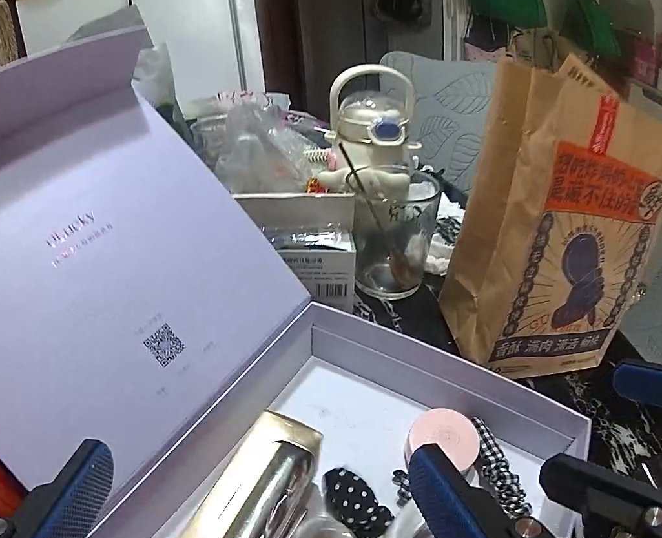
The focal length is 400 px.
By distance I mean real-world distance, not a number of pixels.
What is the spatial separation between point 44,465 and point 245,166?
296 mm

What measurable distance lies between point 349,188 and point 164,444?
25.2 centimetres

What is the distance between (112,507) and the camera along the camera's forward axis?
0.150 metres

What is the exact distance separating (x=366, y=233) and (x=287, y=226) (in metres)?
0.071

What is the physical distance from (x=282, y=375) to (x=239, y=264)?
87 mm

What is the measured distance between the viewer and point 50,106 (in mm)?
198

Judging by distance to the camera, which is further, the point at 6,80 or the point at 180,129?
the point at 180,129

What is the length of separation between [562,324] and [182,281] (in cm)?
27.7

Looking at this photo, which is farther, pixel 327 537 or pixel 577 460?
pixel 327 537

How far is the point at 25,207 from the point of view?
0.176m

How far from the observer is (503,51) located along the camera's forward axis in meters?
1.541

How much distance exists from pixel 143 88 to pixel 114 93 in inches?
5.54

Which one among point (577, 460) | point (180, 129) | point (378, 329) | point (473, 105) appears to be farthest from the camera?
point (473, 105)

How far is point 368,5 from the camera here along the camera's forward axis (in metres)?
2.454

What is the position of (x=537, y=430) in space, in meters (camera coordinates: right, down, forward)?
(0.148, 0.102, 0.231)

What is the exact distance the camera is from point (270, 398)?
271 mm

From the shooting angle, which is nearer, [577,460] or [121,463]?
[577,460]

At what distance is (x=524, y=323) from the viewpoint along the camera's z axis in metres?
0.266

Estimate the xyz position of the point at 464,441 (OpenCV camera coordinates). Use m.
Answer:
(0.091, 0.107, 0.231)

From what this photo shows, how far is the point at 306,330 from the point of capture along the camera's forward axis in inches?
11.47

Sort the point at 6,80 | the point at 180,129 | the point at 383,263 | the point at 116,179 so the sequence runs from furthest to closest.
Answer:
1. the point at 180,129
2. the point at 383,263
3. the point at 116,179
4. the point at 6,80

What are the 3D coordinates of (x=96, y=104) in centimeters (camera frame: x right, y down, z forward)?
(-15.8, -12.6, 23.0)

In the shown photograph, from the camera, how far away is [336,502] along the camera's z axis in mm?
197
